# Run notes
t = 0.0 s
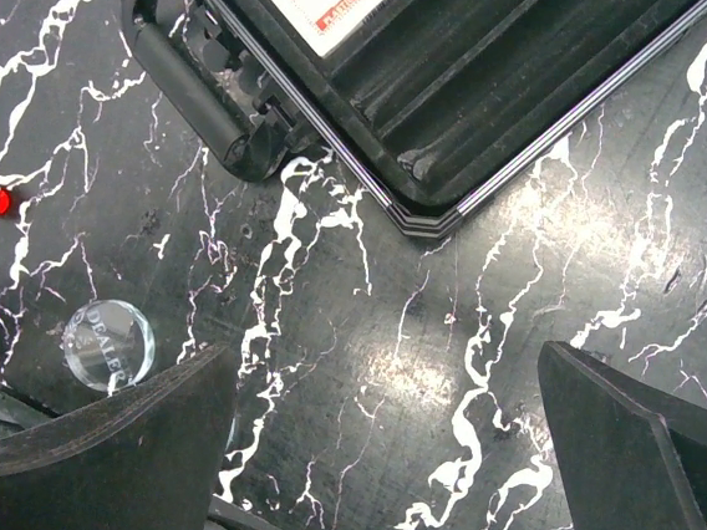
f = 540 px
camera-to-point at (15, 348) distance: 0.373 m
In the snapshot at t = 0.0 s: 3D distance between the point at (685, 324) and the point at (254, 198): 0.254 m
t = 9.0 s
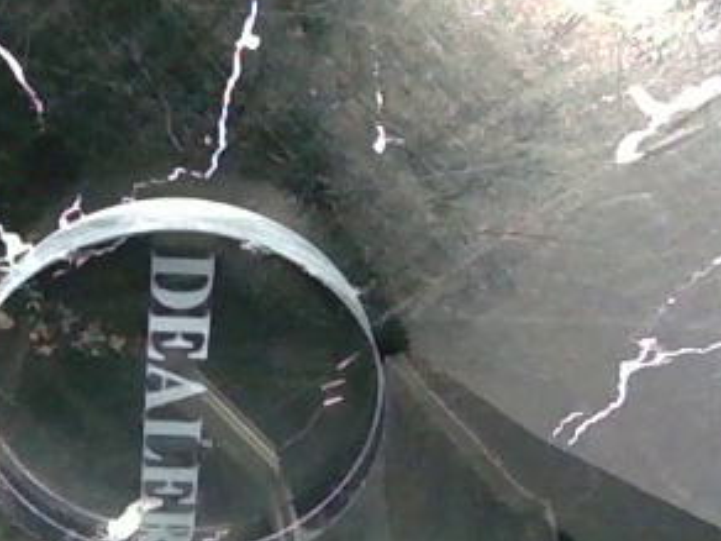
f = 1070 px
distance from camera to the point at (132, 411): 0.147 m
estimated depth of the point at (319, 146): 0.137 m
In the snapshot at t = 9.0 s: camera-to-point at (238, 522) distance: 0.158 m
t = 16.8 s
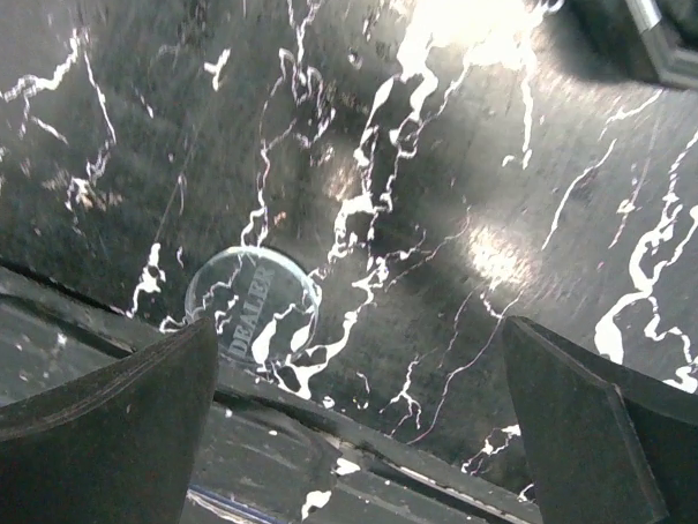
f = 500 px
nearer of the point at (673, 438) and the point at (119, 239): the point at (673, 438)
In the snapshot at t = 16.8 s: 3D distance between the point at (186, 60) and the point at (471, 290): 0.160 m
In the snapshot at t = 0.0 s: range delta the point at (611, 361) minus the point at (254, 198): -0.047 m
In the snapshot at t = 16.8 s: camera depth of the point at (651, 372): 0.240 m
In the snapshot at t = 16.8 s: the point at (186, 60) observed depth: 0.209 m
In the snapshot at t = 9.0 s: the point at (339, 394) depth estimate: 0.151 m
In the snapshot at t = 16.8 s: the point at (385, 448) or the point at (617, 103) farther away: the point at (385, 448)
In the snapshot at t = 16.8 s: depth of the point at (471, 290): 0.234 m
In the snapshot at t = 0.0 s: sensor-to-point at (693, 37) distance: 0.274 m
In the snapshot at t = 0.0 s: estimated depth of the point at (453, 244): 0.304 m
